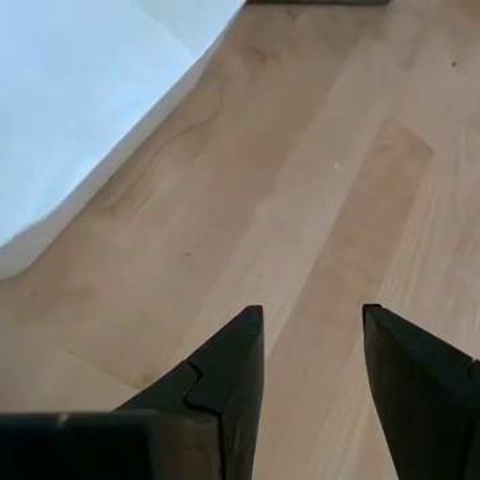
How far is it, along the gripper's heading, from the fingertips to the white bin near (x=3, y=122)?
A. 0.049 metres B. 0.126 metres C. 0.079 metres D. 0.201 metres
B.
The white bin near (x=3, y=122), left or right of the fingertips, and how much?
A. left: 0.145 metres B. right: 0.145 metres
A.
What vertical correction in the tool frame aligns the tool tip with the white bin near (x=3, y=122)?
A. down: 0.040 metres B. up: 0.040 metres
B.
